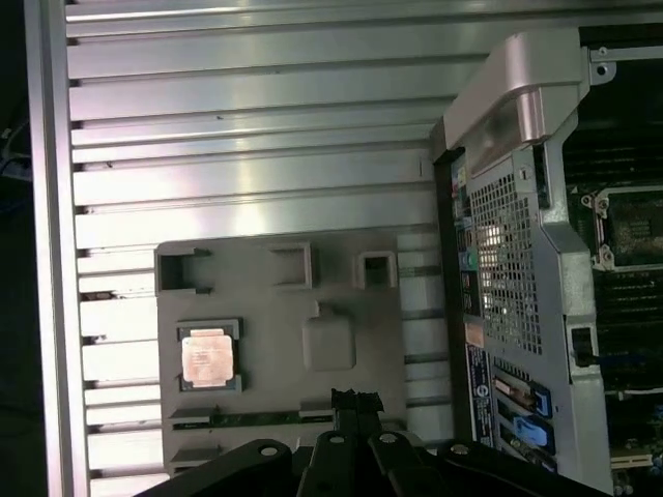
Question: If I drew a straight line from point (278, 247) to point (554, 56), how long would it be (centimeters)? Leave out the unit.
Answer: 22

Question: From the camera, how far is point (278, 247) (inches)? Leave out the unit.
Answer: 13

